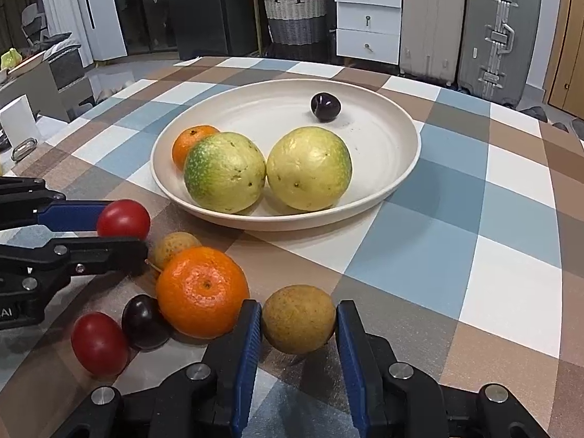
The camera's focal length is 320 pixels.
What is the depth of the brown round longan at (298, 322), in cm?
13.1
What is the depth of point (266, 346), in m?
0.15
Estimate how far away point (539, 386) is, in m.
0.12
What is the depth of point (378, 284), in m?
0.17
